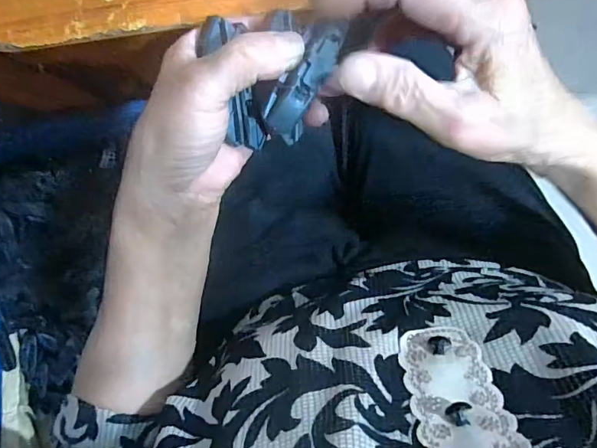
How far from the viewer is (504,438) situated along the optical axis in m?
0.185

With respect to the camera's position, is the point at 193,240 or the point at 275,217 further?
the point at 275,217

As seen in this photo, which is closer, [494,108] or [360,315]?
[494,108]

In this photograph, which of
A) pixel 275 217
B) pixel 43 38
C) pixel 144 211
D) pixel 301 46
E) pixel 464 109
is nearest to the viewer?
pixel 464 109

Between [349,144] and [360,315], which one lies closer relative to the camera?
[360,315]

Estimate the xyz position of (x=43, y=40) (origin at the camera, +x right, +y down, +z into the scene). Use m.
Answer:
(-0.164, -0.118, 0.290)

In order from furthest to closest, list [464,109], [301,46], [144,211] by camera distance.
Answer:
1. [144,211]
2. [301,46]
3. [464,109]

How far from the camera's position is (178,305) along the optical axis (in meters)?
0.296

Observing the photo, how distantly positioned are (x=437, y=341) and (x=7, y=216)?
2.391ft

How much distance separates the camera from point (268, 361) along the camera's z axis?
0.249 m

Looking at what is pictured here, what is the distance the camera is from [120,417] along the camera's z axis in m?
0.293

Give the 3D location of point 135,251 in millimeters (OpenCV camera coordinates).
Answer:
(-95, 16, 269)

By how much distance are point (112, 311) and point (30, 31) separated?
7.33 inches

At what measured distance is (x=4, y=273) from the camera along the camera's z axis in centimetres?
74.7

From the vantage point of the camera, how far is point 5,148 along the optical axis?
0.690 meters

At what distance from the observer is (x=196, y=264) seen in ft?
0.972

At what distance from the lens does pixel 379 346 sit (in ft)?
0.771

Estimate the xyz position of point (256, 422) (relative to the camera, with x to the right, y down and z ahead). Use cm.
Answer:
(-2.0, 9.4, 22.3)

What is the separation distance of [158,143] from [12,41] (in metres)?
0.143

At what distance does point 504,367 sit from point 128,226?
209 millimetres

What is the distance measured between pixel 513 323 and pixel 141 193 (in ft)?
0.672

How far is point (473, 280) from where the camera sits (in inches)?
11.62

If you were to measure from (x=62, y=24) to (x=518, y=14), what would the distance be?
266 millimetres
